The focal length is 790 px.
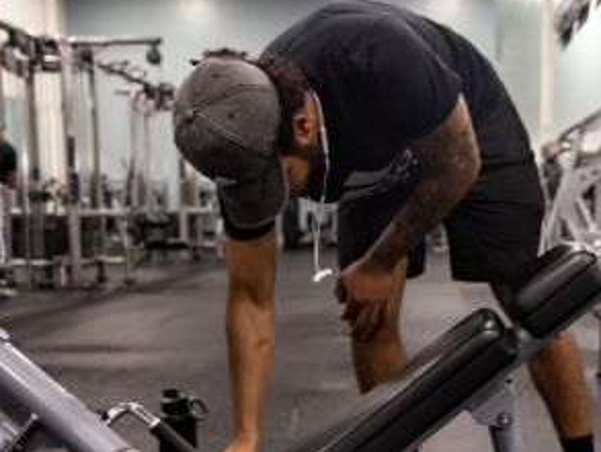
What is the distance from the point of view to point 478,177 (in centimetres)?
153

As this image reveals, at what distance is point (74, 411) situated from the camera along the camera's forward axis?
4.51 ft

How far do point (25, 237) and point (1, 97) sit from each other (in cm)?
104

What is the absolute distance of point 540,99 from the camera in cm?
981

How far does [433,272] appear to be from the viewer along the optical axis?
24.9 feet

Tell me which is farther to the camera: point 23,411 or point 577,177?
point 577,177

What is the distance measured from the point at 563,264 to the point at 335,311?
408 centimetres

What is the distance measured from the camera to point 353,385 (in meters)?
2.90

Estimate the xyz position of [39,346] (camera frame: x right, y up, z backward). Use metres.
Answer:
(-1.24, -0.58, -3.89)

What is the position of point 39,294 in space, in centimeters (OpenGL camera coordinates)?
(-195, -53, -615)

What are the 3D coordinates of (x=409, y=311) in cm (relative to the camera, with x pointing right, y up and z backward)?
(68, -53, -488)

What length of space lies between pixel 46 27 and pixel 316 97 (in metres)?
10.7

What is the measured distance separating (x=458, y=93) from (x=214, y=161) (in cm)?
44

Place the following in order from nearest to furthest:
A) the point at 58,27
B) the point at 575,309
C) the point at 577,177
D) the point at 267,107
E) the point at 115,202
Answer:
the point at 575,309, the point at 267,107, the point at 577,177, the point at 115,202, the point at 58,27

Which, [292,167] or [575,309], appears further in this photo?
[292,167]

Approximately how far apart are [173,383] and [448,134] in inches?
78.2

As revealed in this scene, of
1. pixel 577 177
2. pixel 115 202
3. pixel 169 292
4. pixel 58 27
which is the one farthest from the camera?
pixel 58 27

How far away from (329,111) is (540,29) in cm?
953

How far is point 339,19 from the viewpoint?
4.37ft

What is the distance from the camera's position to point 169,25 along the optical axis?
11.4m

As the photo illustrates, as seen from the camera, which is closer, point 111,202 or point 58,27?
point 111,202

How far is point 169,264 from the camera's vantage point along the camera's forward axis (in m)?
9.20

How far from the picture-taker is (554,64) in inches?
386
